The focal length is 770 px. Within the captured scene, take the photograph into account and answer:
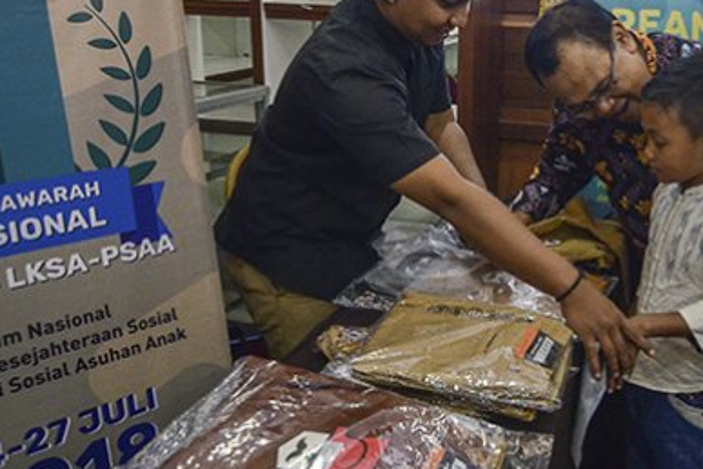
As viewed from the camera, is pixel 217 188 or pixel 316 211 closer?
pixel 316 211

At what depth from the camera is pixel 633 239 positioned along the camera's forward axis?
1.65 meters

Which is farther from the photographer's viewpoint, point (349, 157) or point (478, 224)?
point (349, 157)

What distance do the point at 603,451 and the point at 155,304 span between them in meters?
1.06

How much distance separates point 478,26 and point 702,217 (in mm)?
1492

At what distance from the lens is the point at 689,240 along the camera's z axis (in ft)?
4.12

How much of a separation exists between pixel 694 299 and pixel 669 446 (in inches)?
12.5

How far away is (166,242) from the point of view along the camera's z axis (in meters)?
1.52

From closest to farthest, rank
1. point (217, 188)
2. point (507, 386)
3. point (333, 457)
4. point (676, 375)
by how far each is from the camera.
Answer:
point (333, 457) < point (507, 386) < point (676, 375) < point (217, 188)

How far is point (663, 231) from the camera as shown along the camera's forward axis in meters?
1.31

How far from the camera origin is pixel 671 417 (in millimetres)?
1374

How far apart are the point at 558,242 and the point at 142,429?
92 cm

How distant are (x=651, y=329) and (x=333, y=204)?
0.65m

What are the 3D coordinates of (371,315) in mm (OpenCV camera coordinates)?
(41, 148, 1428)

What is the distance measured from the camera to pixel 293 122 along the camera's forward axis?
1.46m

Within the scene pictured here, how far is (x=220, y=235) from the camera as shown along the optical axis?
1653 millimetres

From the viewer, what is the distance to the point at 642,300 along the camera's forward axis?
1.36 m

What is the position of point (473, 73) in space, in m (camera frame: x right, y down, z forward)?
(0.42, -0.54, 2.56)

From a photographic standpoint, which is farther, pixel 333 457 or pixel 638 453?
pixel 638 453

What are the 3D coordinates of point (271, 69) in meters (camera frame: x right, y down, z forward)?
(-0.27, -0.57, 2.73)

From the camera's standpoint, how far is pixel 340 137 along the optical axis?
4.17 feet

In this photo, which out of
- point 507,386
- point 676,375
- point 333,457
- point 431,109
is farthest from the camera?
point 431,109

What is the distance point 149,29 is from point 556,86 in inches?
29.8
